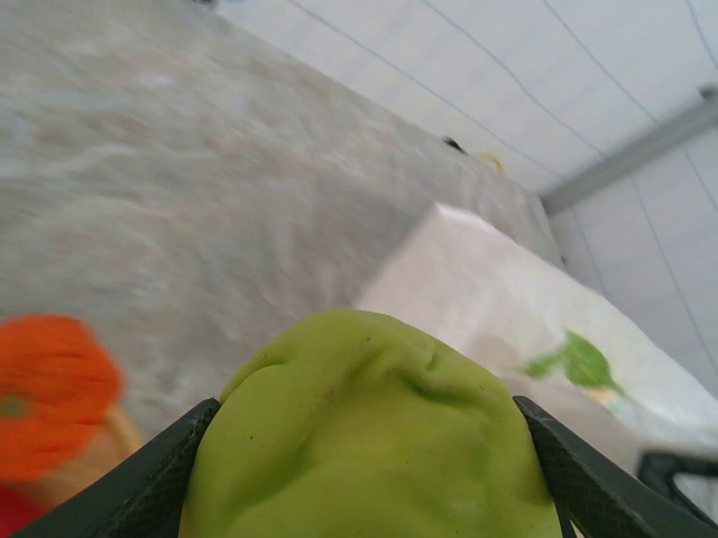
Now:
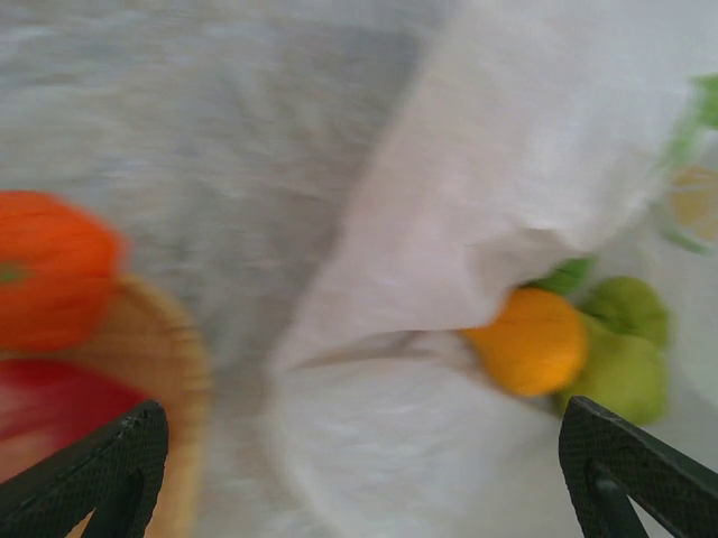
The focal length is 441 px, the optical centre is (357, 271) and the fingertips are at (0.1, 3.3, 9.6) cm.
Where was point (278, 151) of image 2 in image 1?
[287, 305]
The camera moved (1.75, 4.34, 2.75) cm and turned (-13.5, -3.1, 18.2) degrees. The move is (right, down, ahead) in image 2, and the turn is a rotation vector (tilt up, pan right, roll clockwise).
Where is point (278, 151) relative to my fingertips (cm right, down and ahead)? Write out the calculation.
In image 1: (287, 305)
Lens distortion: small
Without the rotation = (287, 305) rotated by (13.5, 3.1, -18.2) degrees = (308, 219)
Disparity in y = 219 − 151 = 68 px
Pixels from centre = 219 − 271 = -52 px
Depth = (focal length × move down − pixels from centre × move ahead) / disparity = (441 × 4.34 − (-52) × 2.75) / 68 = (1913.94 − (-143)) / 68 = 2056.94 / 68 = 30.2 cm
Right of the camera = (x − centre x) × depth / focal length = (278 − 357) × 30.2 / 441 = -5.4 cm
Down from the camera = (y − centre y) × depth / focal length = (151 − 271) × 30.2 / 441 = -8.2 cm
From the fingertips = (right, down, depth) − fingertips = (-5.4, -8.2, 30.2) − (0.1, 3.3, 9.6) = (-5.5, -11.5, 20.6) cm
Would the fingertips close on that exact spot? no
